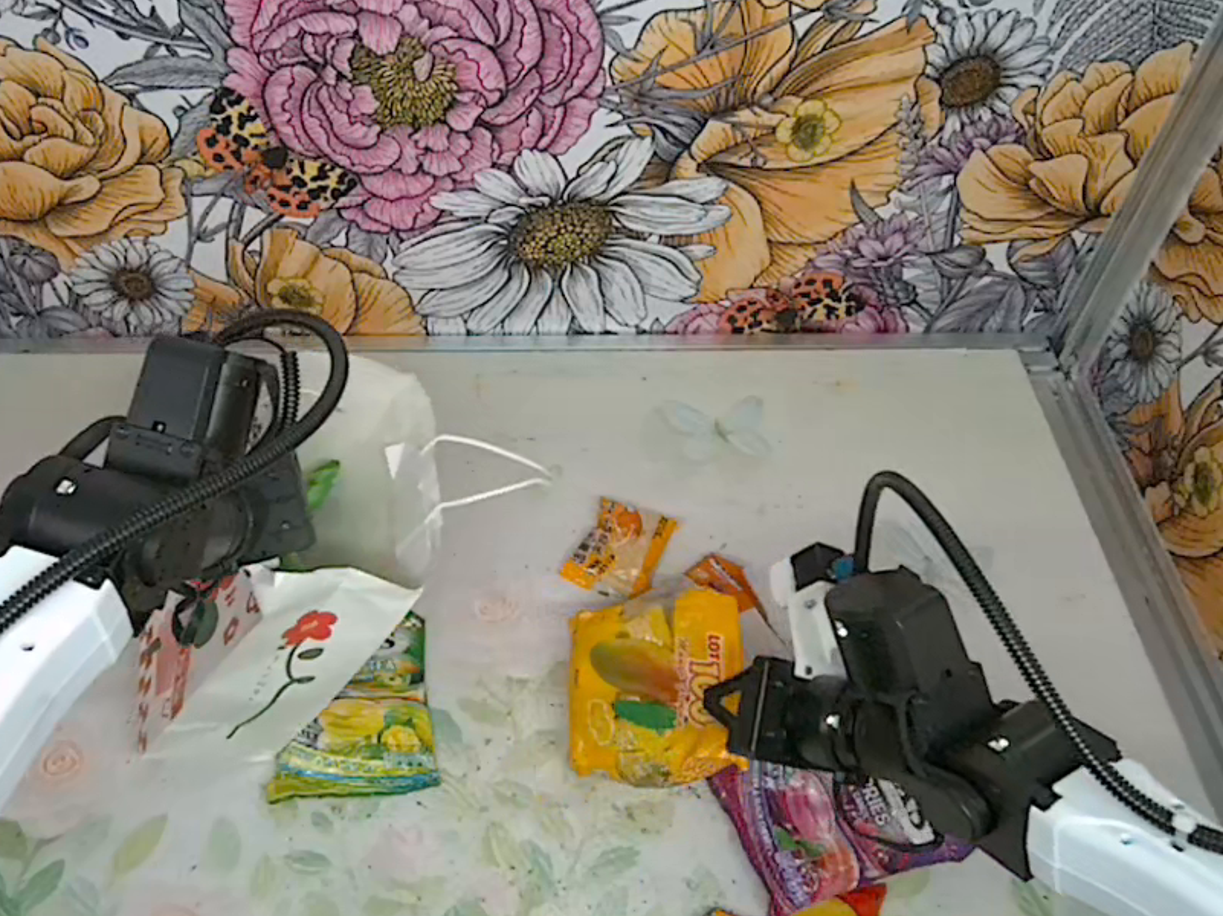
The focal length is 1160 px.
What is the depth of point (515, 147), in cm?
108.5
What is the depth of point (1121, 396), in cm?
121.5
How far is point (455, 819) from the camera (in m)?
0.905
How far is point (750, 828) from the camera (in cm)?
87.9
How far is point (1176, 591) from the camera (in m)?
1.107
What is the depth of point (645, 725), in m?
0.856
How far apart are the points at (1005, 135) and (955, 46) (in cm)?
11.8
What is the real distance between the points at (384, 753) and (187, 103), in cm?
59.6
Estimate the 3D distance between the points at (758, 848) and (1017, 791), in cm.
32.5
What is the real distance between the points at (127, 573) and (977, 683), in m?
0.463
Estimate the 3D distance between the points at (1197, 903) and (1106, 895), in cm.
5.1
